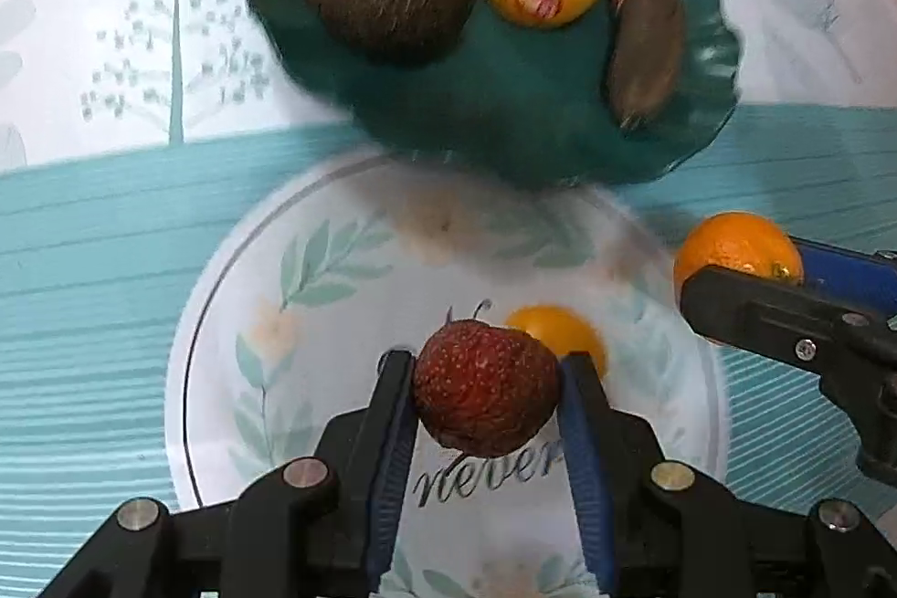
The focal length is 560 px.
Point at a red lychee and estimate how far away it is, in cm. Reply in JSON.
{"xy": [486, 387], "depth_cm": 10.8}
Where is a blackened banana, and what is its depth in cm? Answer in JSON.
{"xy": [641, 34], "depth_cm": 23.0}
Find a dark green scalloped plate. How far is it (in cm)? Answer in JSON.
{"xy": [702, 122], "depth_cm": 23.3}
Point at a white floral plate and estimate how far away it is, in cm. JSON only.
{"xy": [361, 340], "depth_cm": 18.1}
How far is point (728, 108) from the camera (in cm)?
23.2
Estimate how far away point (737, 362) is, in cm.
21.1
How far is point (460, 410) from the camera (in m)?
0.11
